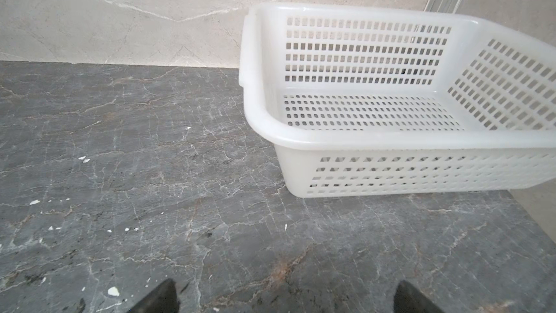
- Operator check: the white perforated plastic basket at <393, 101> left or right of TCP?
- For alignment with the white perforated plastic basket at <393, 101>, the direction of travel is right.
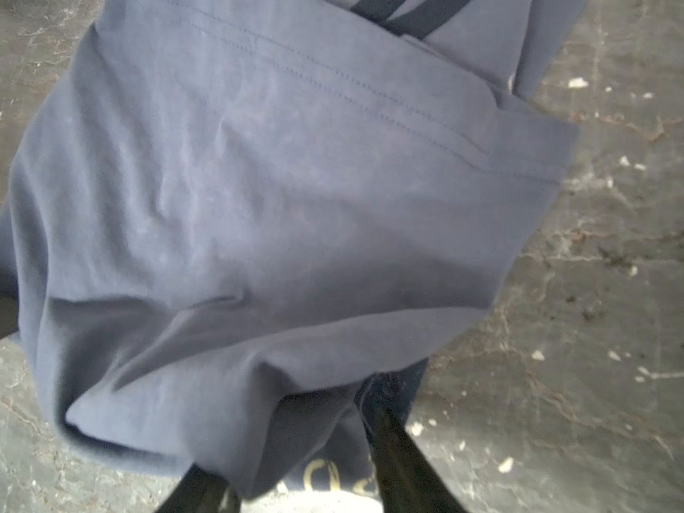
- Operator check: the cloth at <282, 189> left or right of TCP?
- For alignment with the cloth at <282, 189>, the direction of travel is left.
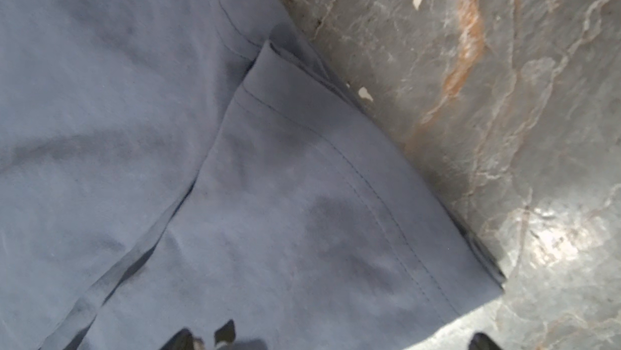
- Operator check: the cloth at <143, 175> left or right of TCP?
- For alignment with the cloth at <143, 175>, the direction of travel is left.
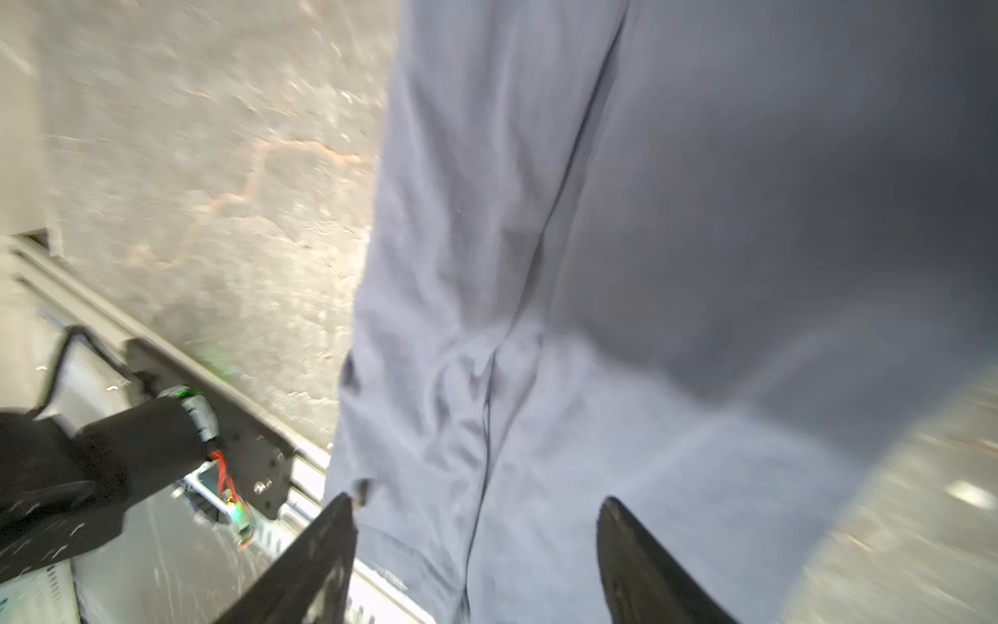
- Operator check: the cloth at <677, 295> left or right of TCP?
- For alignment with the cloth at <677, 295>, the direction of travel is right.
